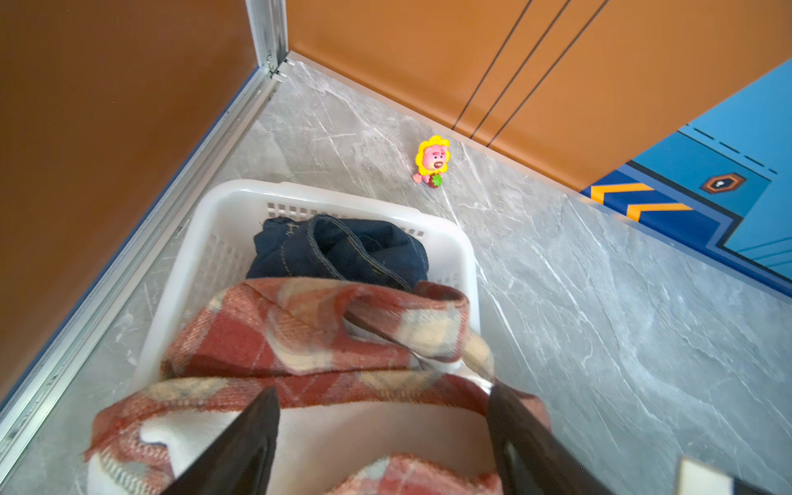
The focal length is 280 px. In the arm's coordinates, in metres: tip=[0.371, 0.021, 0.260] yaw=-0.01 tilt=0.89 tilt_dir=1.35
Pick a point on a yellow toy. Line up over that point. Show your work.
Yellow toy: at (433, 157)
Where the gripper would land: (347, 385)
Offset right in the picture ≈ 0.121 m
Offset up in the picture ≈ 0.265 m
Picture right, in the arm's axes = (cos(yaw), sin(yaw)) = (cos(-0.01), sin(-0.01)) = (1.000, -0.010)
Picture up, in the arm's axes = (-sin(yaw), cos(yaw)) = (0.010, 1.000)
Move = offset right × picture right + offset up × picture up = 0.121 × (1.000, -0.010) + 0.265 × (0.010, 1.000) = (0.124, 0.264) m
Target = tip + move = (0.371, 0.021) + (0.124, 0.264) = (0.495, 0.285) m
Length of the move = √(0.124² + 0.264²) = 0.292 m
Lined up to begin with (within 0.02 m)? 0.292 ≥ 0.02, so no
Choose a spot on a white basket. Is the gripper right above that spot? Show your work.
White basket: at (215, 256)
Where the gripper would land: (347, 385)
Offset right in the picture ≈ -0.115 m
Offset up in the picture ≈ 0.098 m
Picture right, in the arm's axes = (cos(yaw), sin(yaw)) = (cos(-0.01), sin(-0.01)) = (1.000, -0.010)
Picture up, in the arm's axes = (-sin(yaw), cos(yaw)) = (0.010, 1.000)
Move = offset right × picture right + offset up × picture up = -0.115 × (1.000, -0.010) + 0.098 × (0.010, 1.000) = (-0.114, 0.099) m
Target = tip + move = (0.371, 0.021) + (-0.114, 0.099) = (0.257, 0.120) m
Length of the move = √((-0.114)² + 0.099²) = 0.151 m
Lined up (within 0.02 m)? 0.151 ≥ 0.02, so no
